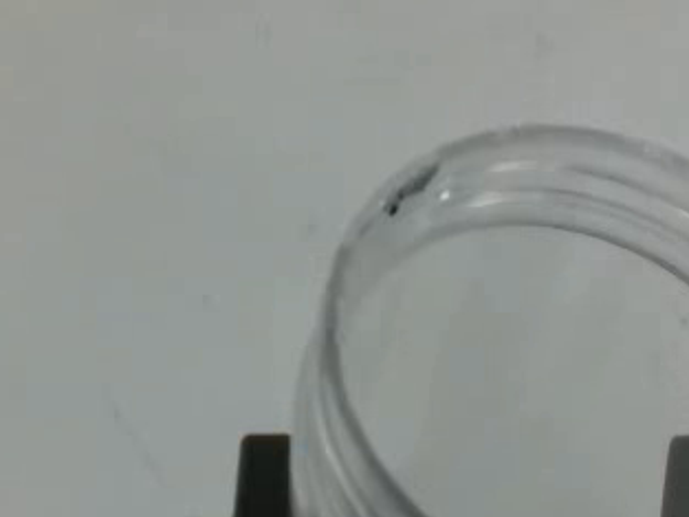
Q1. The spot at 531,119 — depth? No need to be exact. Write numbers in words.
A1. five hundred twenty-nine millimetres

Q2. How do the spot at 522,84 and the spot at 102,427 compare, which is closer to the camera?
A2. the spot at 102,427

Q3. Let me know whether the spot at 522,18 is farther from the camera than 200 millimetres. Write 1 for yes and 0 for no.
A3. 1

